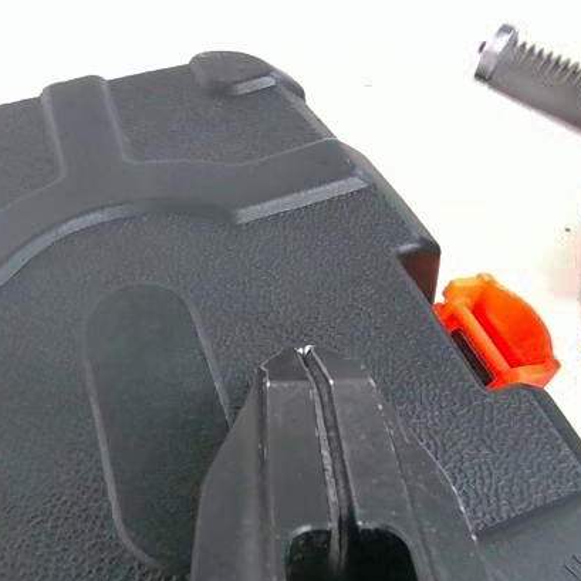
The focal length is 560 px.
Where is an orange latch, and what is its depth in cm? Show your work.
Pixel: (496, 333)
Edges: (461, 278), (539, 387)
Span in pixels = √((539 − 461)² + (387 − 278)²) = 134 px
Physical span ≈ 2.6 cm
Distance = focal length × physical span / span in pixels = 560 × 2.6 / 134 = 10.9 cm
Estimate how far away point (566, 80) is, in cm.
13.8
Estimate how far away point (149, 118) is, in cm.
15.6
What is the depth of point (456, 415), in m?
0.095
